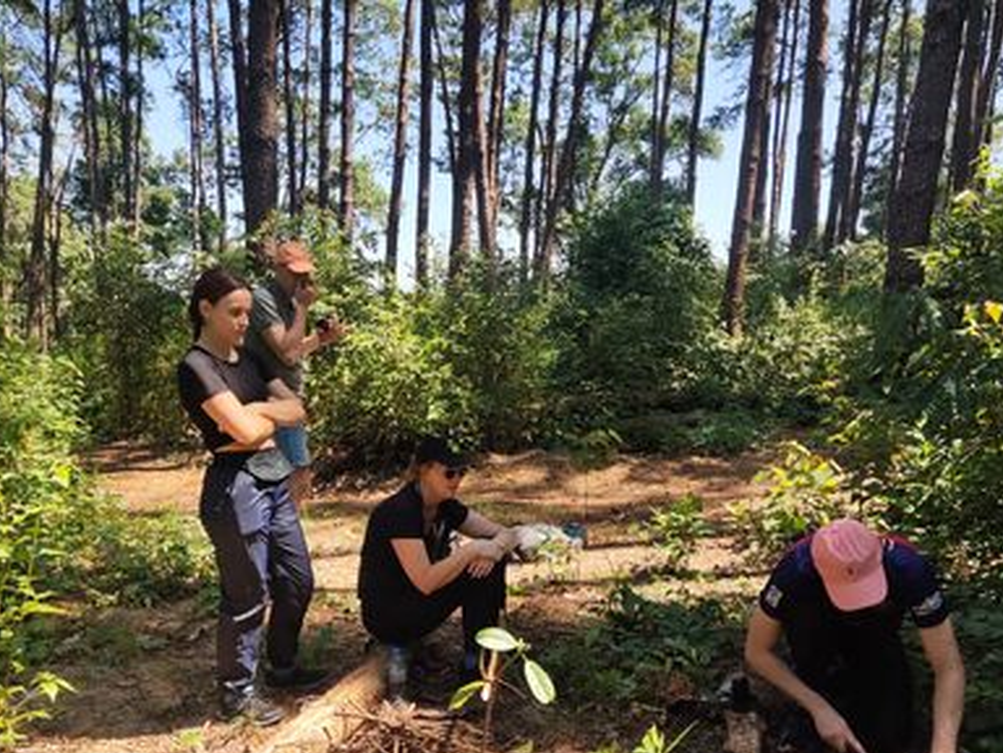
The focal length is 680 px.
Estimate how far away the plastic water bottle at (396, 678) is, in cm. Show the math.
Opposite edges: (399, 647), (396, 702)
Real span ≈ 24.6 cm
Apparent span = √((399 - 396)² + (702 - 647)²) = 55 px
Depth = focal length × real span / apparent span = 680 × 24.6 / 55 = 304.1 cm
